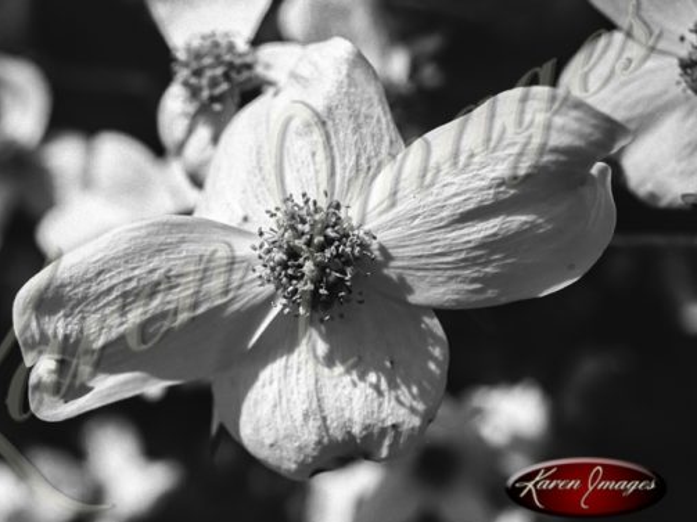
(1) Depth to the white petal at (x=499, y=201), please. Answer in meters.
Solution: 0.200 m
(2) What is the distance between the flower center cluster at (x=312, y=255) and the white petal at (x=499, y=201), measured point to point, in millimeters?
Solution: 28 mm
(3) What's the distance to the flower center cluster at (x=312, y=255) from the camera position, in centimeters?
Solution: 21.4 cm
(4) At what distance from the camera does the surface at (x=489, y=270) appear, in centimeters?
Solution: 20.5 cm
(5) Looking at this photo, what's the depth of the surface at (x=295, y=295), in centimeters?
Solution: 21.4 cm
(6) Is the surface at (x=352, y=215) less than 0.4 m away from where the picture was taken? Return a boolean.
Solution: true
